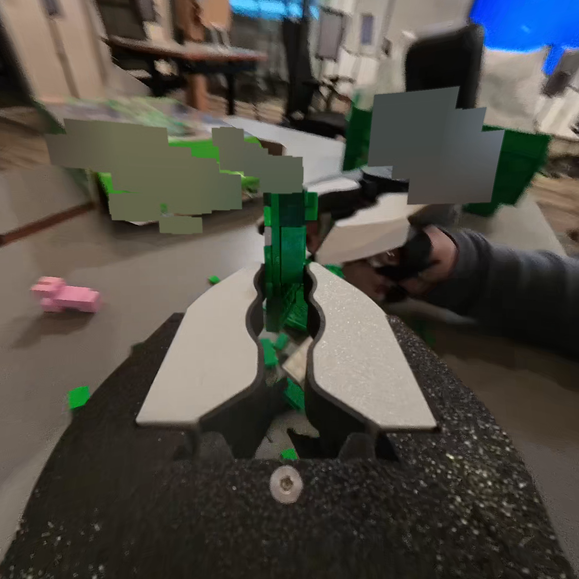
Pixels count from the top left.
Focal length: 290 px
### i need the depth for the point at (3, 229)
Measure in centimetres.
29.6 centimetres.

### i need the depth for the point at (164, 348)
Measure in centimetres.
8.1 centimetres.

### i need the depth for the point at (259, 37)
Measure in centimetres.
435.9 centimetres.

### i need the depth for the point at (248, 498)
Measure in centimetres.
4.8 centimetres.

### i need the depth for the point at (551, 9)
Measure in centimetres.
385.8 centimetres.

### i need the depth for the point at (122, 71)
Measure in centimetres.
210.4 centimetres.

